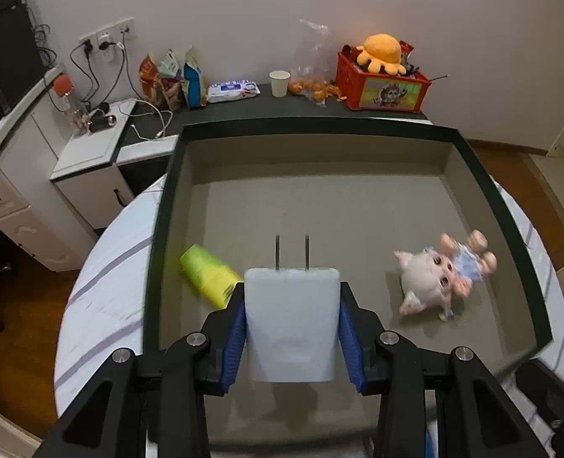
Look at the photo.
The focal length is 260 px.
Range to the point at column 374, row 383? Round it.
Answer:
roughly 6cm
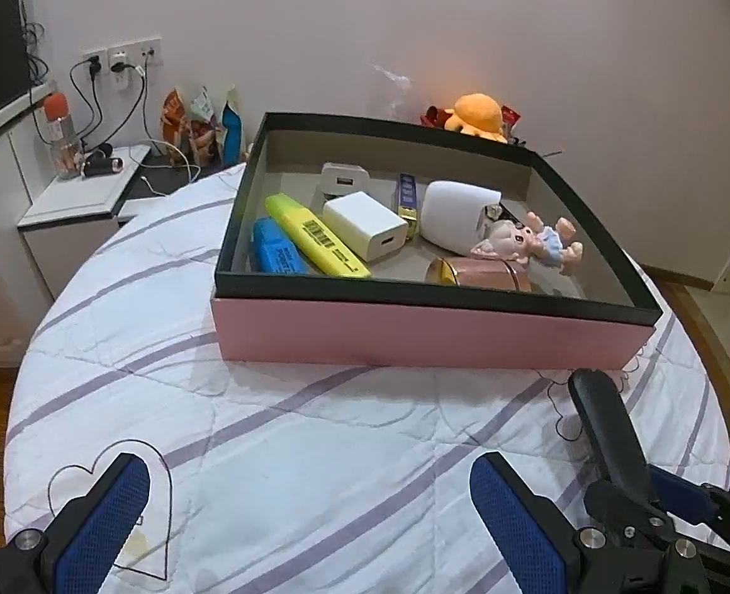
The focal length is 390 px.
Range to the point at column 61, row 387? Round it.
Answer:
roughly 16cm
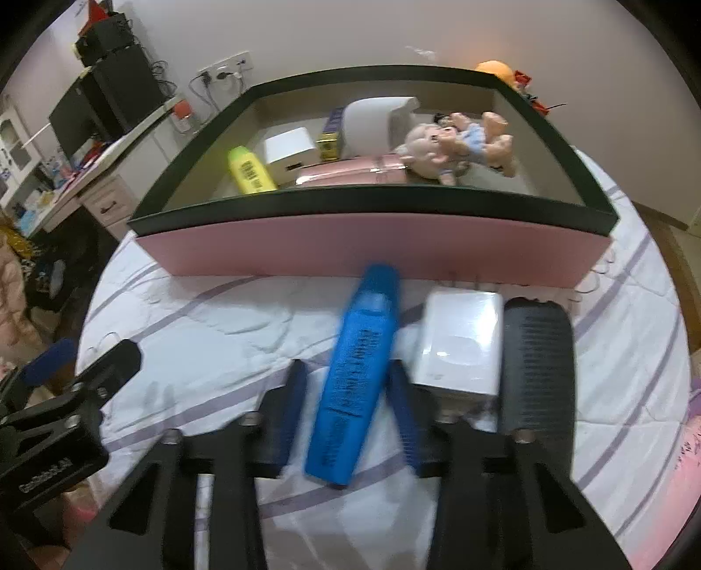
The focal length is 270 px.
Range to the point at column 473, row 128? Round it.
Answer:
roughly 13cm
